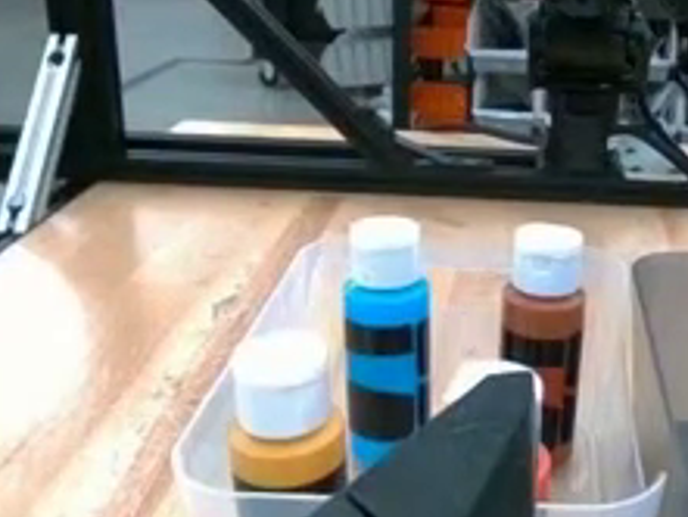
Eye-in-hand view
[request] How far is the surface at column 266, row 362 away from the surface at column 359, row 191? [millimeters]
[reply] 480 mm
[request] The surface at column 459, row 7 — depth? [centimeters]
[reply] 269.7 cm
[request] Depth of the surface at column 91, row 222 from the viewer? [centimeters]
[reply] 73.9 cm
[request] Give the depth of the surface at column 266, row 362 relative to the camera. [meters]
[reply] 0.309 m
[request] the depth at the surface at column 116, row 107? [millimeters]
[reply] 808 mm
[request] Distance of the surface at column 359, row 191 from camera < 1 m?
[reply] Yes
